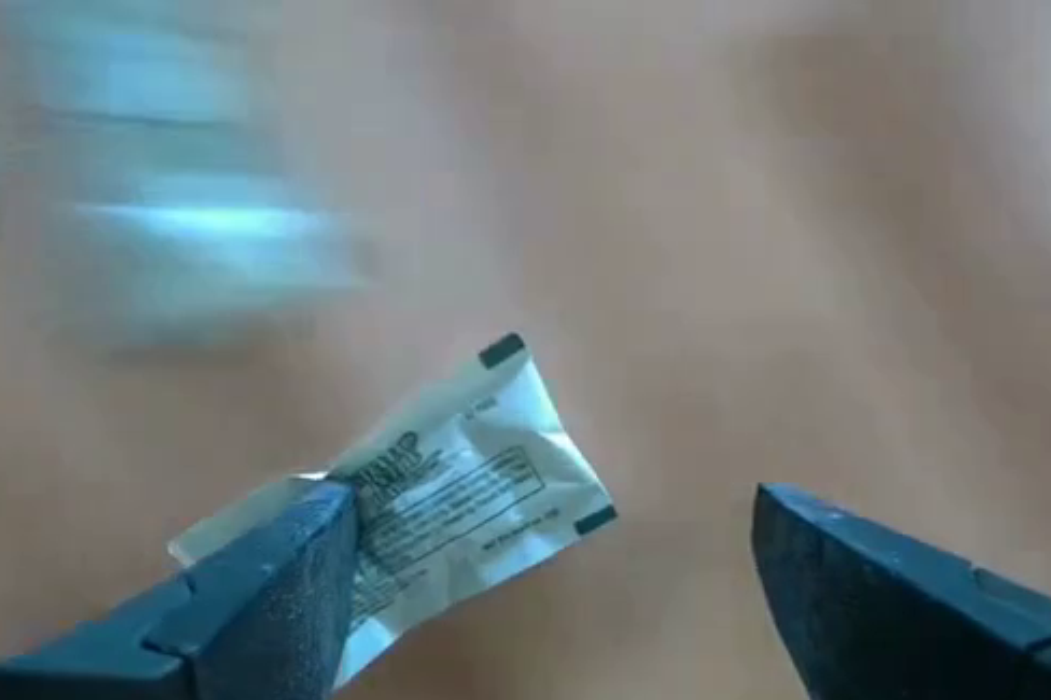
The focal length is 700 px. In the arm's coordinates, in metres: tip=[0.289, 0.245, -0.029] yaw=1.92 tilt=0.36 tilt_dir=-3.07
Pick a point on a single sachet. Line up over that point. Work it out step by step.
Single sachet: pixel (455, 485)
Spot straight below the gripper: (565, 509)
Offset right in the image ≈ -0.018 m
Offset up in the image ≈ 0.007 m
Image right, in the arm's axes = (cos(yaw), sin(yaw)) = (cos(1.92), sin(1.92)) = (-0.342, 0.940)
Image up, in the arm's axes = (-sin(yaw), cos(yaw)) = (-0.940, -0.342)
Move = offset right · image right + offset up · image up = -0.018 · (-0.342, 0.940) + 0.007 · (-0.940, -0.342) = (0.000, -0.019) m
New position = tip + move = (0.289, 0.245) + (0.000, -0.019) = (0.289, 0.226) m
Distance to move = √(0.000² + (-0.019)²) = 0.019 m
Lined up already (within 0.02 m)? 0.019 < 0.02, so yes
